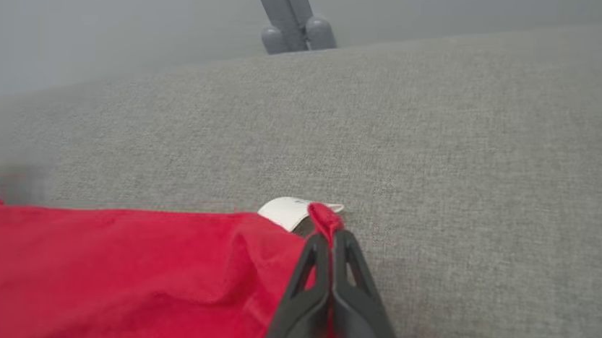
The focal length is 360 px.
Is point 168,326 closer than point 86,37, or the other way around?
point 168,326

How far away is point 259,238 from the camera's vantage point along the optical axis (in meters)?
0.14

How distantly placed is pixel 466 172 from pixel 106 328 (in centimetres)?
17.3

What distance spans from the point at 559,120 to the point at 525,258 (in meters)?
0.08

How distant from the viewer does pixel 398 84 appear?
0.744 feet

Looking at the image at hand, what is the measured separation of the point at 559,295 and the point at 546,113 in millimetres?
98

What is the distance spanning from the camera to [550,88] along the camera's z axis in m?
0.19

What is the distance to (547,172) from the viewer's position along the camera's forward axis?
0.15m

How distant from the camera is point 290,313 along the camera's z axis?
71mm

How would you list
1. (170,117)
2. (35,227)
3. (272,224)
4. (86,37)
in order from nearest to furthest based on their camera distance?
(272,224) < (35,227) < (170,117) < (86,37)

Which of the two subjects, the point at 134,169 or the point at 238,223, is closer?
the point at 238,223

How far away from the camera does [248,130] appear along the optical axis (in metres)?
0.24

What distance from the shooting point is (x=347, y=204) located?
0.17m

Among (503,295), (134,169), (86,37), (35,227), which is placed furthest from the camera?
(86,37)

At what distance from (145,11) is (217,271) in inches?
24.41

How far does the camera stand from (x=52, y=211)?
8.44 inches

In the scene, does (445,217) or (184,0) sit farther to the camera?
(184,0)

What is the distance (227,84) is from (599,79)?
24.7 centimetres

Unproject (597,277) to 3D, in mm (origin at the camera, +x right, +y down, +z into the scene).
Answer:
(107, 39, 119)

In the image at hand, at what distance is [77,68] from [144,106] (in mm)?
665

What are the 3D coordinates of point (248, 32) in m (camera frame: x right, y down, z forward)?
(-0.088, -0.226, 0.606)

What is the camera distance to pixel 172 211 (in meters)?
0.19

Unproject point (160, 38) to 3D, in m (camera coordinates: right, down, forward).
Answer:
(-0.259, -0.239, 0.679)
